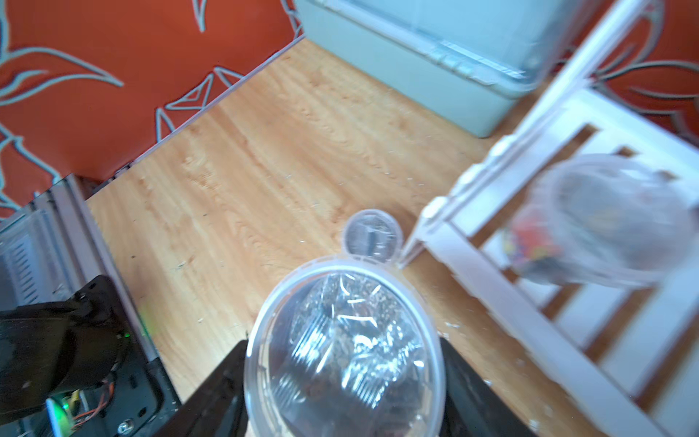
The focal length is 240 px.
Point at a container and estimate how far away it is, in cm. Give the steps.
Location: (346, 361)
Edge pixels: (248, 346), (439, 346)
Size in pixels = 439 - 248 = 191 px
Physical size ≈ 6.1 cm
Distance from the camera = focal length * physical size / size in pixels = 240 * 6.1 / 191 = 7.7 cm
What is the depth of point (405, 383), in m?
0.08
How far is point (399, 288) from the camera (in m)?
0.08
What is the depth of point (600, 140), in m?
0.22
